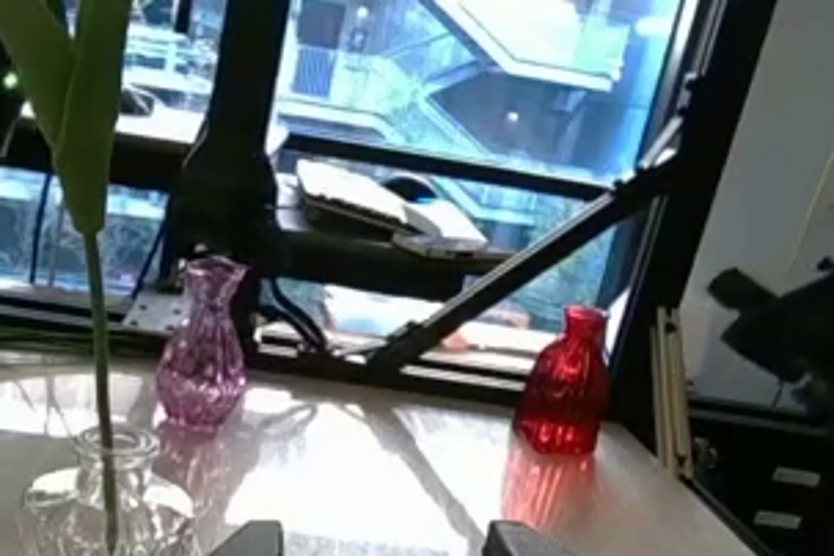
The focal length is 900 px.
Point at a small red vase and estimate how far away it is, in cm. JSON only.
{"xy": [562, 408], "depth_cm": 70.9}
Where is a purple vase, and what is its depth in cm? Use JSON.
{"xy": [202, 381], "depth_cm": 60.9}
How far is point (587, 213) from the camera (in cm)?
75.6
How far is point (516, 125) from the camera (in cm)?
279.8
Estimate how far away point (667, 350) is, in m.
0.765
